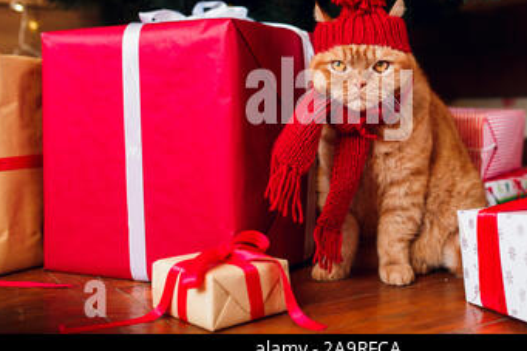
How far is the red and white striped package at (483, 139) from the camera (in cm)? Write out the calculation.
Edges: (452, 116), (525, 116)
Physical span ≈ 16.4 cm
Span in the image = 525 - 452 = 73 px
Focal length ≈ 540 px
Depth = focal length · physical span / span in the image = 540 · 16.4 / 73 = 121.3 cm
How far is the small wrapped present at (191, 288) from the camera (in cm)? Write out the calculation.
Edges: (59, 330), (324, 326)
Physical span ≈ 37.4 cm
Span in the image = √((324 - 59)² + (330 - 326)²) = 265 px
Depth = focal length · physical span / span in the image = 540 · 37.4 / 265 = 76.2 cm
